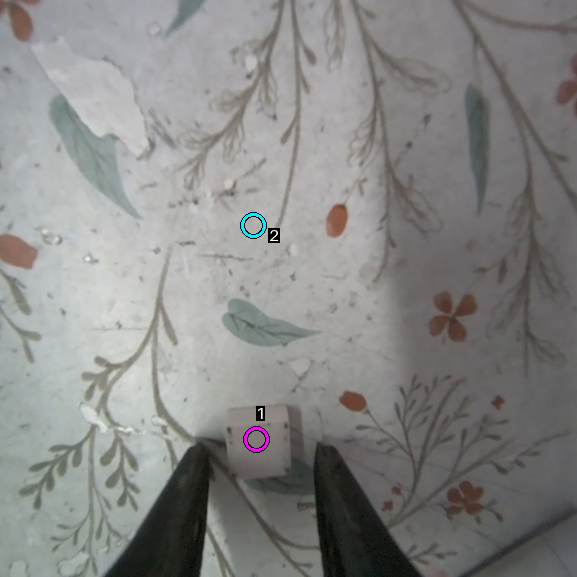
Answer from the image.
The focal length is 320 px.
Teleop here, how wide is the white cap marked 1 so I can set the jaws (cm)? 1.8 centimetres wide.
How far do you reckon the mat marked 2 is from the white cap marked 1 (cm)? Somewhere around 5.6 centimetres.
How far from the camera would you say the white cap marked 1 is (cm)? About 9.1 centimetres from the camera.
